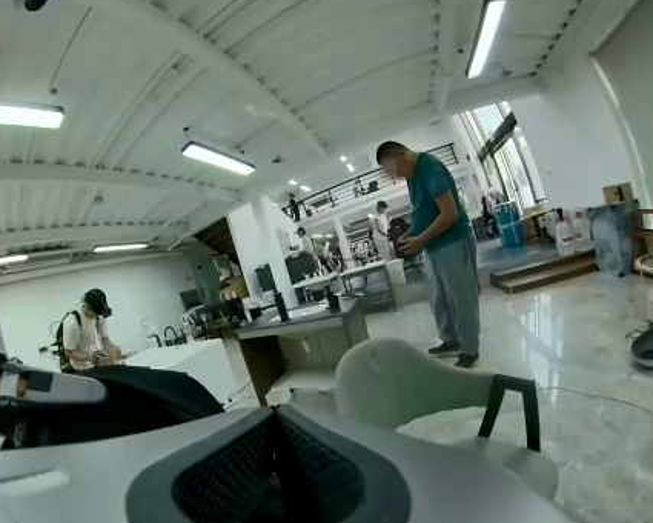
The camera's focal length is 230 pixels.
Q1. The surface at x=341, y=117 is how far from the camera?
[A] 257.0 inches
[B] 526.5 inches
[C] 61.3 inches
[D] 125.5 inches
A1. D

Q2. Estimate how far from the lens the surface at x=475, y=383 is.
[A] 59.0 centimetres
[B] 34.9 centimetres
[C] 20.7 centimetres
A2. A

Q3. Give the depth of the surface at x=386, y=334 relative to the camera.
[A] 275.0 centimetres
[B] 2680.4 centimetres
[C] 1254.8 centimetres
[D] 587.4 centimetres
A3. A

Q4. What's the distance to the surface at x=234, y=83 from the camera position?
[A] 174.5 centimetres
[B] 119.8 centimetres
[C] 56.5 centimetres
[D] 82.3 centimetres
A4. A

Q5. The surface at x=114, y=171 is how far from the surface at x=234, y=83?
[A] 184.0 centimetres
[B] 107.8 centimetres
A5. A

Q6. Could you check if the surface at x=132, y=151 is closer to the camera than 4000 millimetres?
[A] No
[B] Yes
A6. B

